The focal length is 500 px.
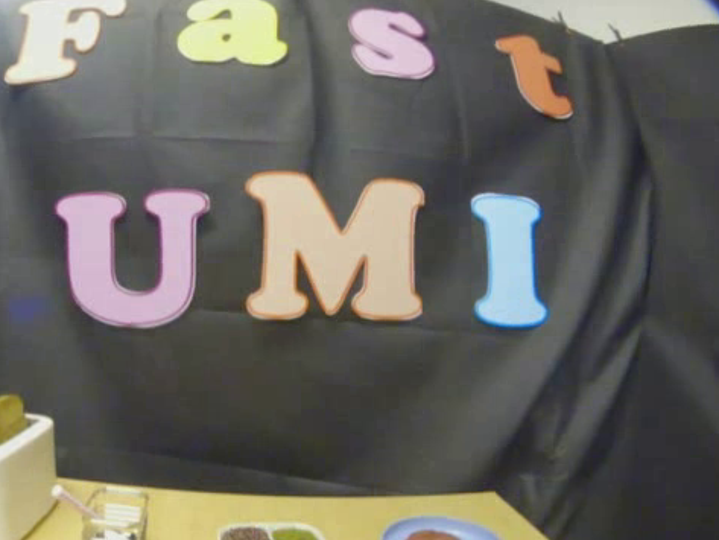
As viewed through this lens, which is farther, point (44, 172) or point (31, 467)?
point (44, 172)

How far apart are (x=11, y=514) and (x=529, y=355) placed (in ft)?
3.410

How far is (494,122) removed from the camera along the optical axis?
1155 millimetres

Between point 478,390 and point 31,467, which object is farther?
point 478,390

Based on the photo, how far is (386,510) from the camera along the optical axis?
0.752 metres

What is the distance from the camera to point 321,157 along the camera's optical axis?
1.019 metres

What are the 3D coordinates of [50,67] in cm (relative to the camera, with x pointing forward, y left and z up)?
(91.4, 62.3, 58.2)

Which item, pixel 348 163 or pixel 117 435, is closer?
pixel 117 435

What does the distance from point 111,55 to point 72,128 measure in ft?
0.769

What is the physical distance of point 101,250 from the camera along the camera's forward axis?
879 mm

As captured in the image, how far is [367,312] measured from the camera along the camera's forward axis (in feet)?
3.258

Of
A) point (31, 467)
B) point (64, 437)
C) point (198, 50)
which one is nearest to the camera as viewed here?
point (31, 467)

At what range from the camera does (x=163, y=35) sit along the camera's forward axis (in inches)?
38.82

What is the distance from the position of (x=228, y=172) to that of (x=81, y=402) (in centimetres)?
61.1

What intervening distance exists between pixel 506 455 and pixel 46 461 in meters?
0.937

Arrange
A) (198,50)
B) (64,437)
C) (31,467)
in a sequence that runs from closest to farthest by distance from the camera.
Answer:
1. (31,467)
2. (64,437)
3. (198,50)

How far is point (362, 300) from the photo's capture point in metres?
0.994

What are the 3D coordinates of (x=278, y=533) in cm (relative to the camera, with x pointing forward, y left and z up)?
(60.4, 8.6, -41.6)

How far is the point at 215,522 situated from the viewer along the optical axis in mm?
610

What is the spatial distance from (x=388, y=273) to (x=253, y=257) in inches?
10.73

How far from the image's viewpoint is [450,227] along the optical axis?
1073 millimetres

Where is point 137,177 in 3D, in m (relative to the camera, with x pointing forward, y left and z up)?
(0.918, 0.422, 0.227)

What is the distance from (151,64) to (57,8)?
0.360 m
